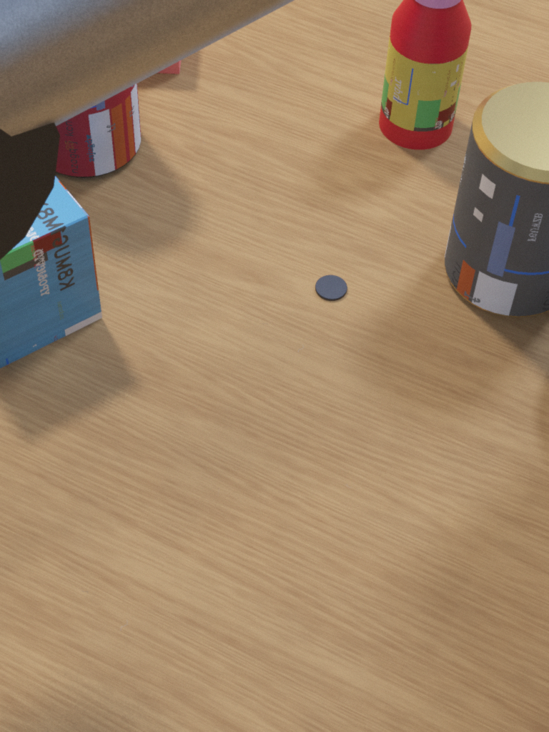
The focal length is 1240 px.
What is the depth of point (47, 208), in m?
0.618
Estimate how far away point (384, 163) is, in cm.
76.0
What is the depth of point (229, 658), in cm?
56.2
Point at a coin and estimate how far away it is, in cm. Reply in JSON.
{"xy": [331, 287], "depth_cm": 69.5}
